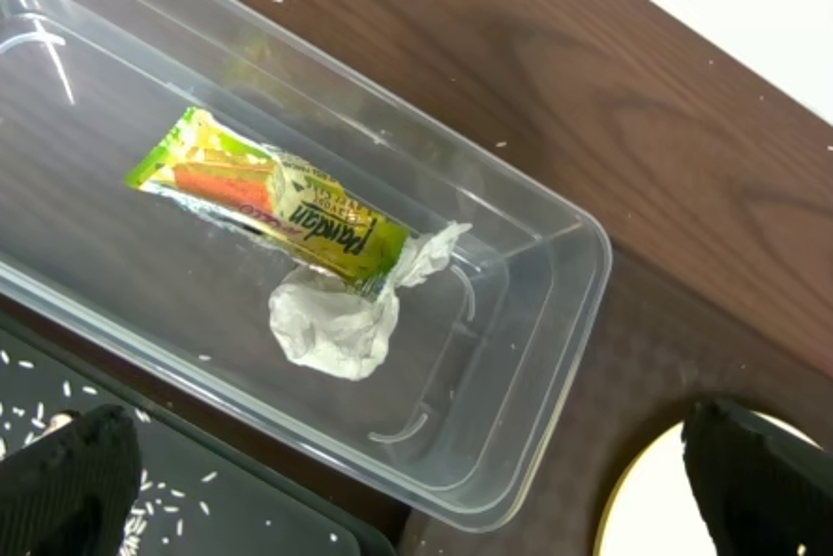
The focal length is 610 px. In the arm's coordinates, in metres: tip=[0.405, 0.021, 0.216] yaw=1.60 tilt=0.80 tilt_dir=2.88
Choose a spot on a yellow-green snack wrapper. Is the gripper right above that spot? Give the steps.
Yellow-green snack wrapper: at (239, 181)
Spot straight below the gripper: (279, 417)
Offset right in the picture ≈ -0.027 m
Offset up in the picture ≈ 0.111 m
Picture right, in the arm's axes = (cos(yaw), sin(yaw)) = (cos(1.60), sin(1.60)) = (-0.029, 1.000)
Picture up, in the arm's axes = (-sin(yaw), cos(yaw)) = (-1.000, -0.029)
Move = offset right × picture right + offset up × picture up = -0.027 × (-0.029, 1.000) + 0.111 × (-1.000, -0.029) = (-0.110, -0.030) m
Target = tip + move = (0.405, 0.021) + (-0.110, -0.030) = (0.295, -0.009) m
Distance to move = √((-0.110)² + (-0.030)²) = 0.114 m
Lined up (within 0.02 m)? 0.114 ≥ 0.02, so no
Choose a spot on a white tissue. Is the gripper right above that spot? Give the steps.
White tissue: at (334, 327)
Spot straight below the gripper: (279, 417)
Offset right in the picture ≈ 0.022 m
Offset up in the picture ≈ 0.040 m
Picture right, in the arm's axes = (cos(yaw), sin(yaw)) = (cos(1.60), sin(1.60)) = (-0.029, 1.000)
Picture up, in the arm's axes = (-sin(yaw), cos(yaw)) = (-1.000, -0.029)
Move = offset right × picture right + offset up × picture up = 0.022 × (-0.029, 1.000) + 0.040 × (-1.000, -0.029) = (-0.041, 0.021) m
Target = tip + move = (0.405, 0.021) + (-0.041, 0.021) = (0.364, 0.042) m
Distance to move = √((-0.041)² + 0.021²) = 0.046 m
Lined up (within 0.02 m)? 0.046 ≥ 0.02, so no
